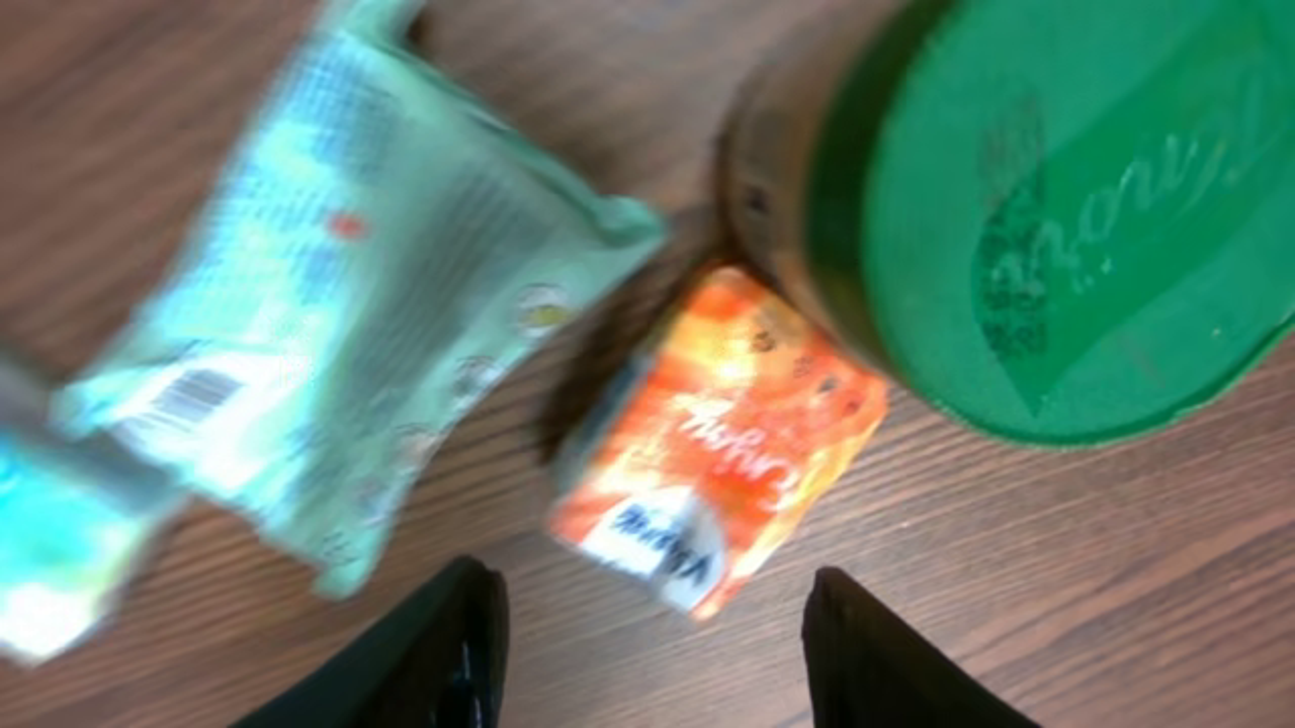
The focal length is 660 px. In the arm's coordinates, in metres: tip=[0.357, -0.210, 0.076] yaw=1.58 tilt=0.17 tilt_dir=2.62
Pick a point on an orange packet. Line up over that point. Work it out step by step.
Orange packet: pixel (731, 425)
Going straight down, the gripper lands at: (625, 439)
Gap right in the image ≈ 0.024 m
Gap up in the image ≈ 0.003 m
Image right, in the arm's axes = (cos(yaw), sin(yaw)) = (cos(1.58), sin(1.58)) = (-0.009, 1.000)
Image up, in the arm's axes = (-sin(yaw), cos(yaw)) = (-1.000, -0.009)
Move = gap right * image right + gap up * image up = 0.024 * (-0.009, 1.000) + 0.003 * (-1.000, -0.009) = (-0.003, 0.024) m
Goal = tip + move = (0.357, -0.210) + (-0.003, 0.024) = (0.354, -0.186) m
Length of the move = sqrt((-0.003)^2 + 0.024^2) = 0.024 m
Lined up to begin with (within 0.02 m)? 0.024 >= 0.02, so no
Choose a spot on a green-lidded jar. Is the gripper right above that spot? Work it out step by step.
Green-lidded jar: pixel (1008, 185)
Going straight down, the gripper lands at: (625, 439)
Gap right in the image ≈ 0.044 m
Gap up in the image ≈ 0.059 m
Image right, in the arm's axes = (cos(yaw), sin(yaw)) = (cos(1.58), sin(1.58)) = (-0.009, 1.000)
Image up, in the arm's axes = (-sin(yaw), cos(yaw)) = (-1.000, -0.009)
Move = gap right * image right + gap up * image up = 0.044 * (-0.009, 1.000) + 0.059 * (-1.000, -0.009) = (-0.059, 0.043) m
Goal = tip + move = (0.357, -0.210) + (-0.059, 0.043) = (0.298, -0.167) m
Length of the move = sqrt((-0.059)^2 + 0.043^2) = 0.073 m
Lined up (within 0.02 m)? 0.073 >= 0.02, so no
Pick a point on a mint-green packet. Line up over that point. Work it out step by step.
Mint-green packet: pixel (401, 245)
Going straight down, the gripper lands at: (625, 439)
Gap right in the image ≈ -0.044 m
Gap up in the image ≈ 0.044 m
Image right, in the arm's axes = (cos(yaw), sin(yaw)) = (cos(1.58), sin(1.58)) = (-0.009, 1.000)
Image up, in the arm's axes = (-sin(yaw), cos(yaw)) = (-1.000, -0.009)
Move = gap right * image right + gap up * image up = -0.044 * (-0.009, 1.000) + 0.044 * (-1.000, -0.009) = (-0.044, -0.044) m
Goal = tip + move = (0.357, -0.210) + (-0.044, -0.044) = (0.313, -0.254) m
Length of the move = sqrt((-0.044)^2 + (-0.044)^2) = 0.062 m
Lined up to begin with (within 0.02 m)? 0.062 >= 0.02, so no
